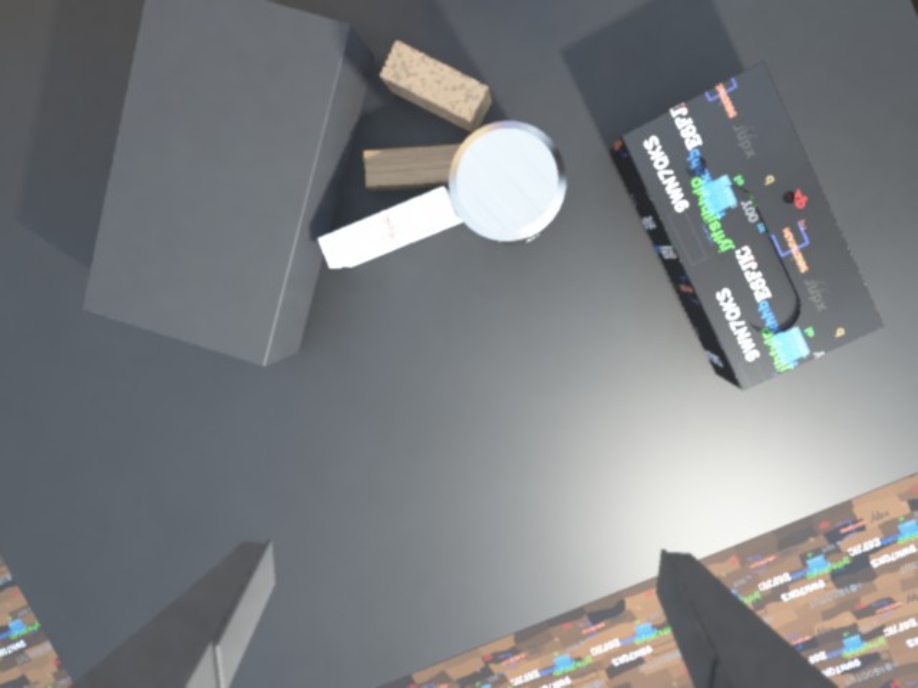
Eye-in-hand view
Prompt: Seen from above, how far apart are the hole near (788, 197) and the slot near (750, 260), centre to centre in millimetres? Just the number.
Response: 39

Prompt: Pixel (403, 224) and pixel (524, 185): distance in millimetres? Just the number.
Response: 107

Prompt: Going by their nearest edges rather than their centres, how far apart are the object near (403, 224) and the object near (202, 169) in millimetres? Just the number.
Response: 9

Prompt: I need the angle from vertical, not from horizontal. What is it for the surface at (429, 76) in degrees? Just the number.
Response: 90

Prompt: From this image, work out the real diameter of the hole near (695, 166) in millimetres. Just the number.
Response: 12

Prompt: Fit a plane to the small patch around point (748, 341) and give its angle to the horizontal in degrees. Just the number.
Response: 0

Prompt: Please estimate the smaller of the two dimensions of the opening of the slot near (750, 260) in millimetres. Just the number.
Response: 30

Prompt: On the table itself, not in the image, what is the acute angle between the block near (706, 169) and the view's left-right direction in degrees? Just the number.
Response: 63

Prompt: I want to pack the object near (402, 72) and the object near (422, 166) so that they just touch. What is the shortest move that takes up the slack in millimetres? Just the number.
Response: 11

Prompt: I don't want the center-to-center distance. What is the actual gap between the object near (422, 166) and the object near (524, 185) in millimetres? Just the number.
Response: 4

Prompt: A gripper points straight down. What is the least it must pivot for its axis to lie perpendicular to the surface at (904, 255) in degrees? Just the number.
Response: 0

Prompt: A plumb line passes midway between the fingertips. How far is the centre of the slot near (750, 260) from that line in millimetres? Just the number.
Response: 144

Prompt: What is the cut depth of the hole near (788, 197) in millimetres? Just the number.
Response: 5

